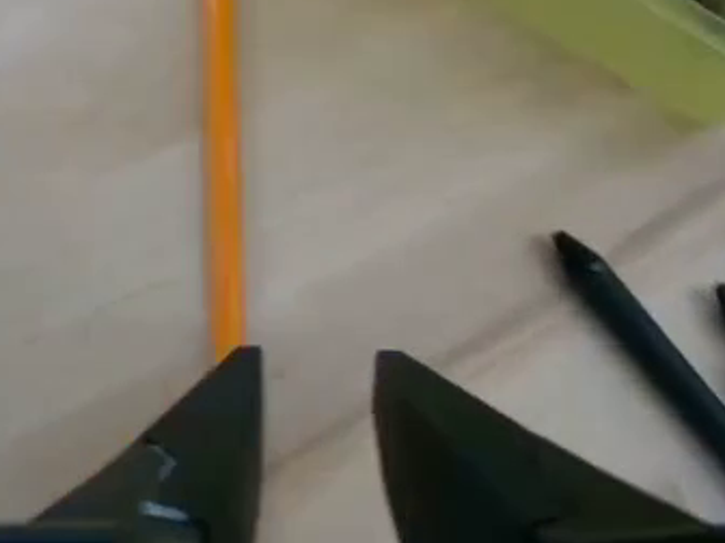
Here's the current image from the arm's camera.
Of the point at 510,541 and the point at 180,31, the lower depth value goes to the point at 510,541.
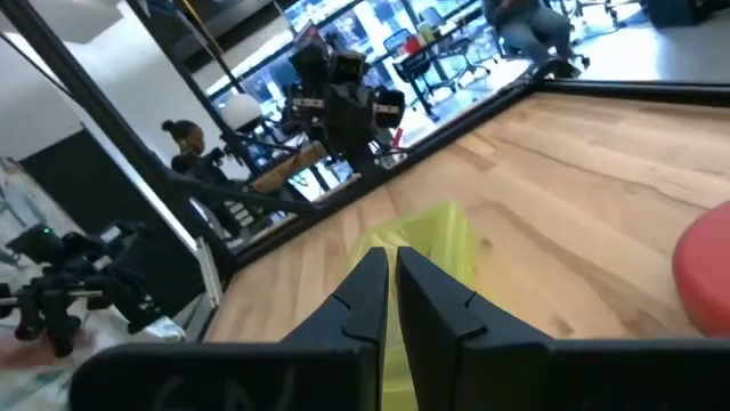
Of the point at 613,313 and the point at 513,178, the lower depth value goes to the point at 613,313.
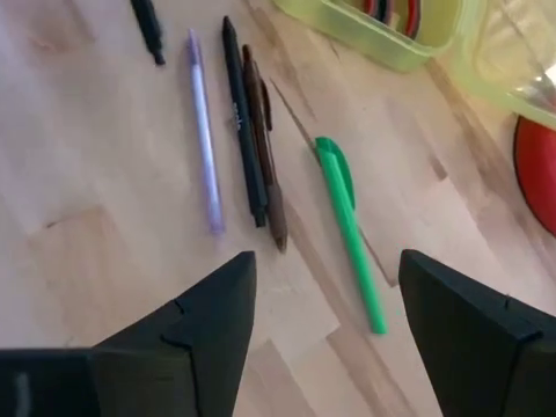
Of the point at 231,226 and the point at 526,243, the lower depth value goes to the point at 231,226.
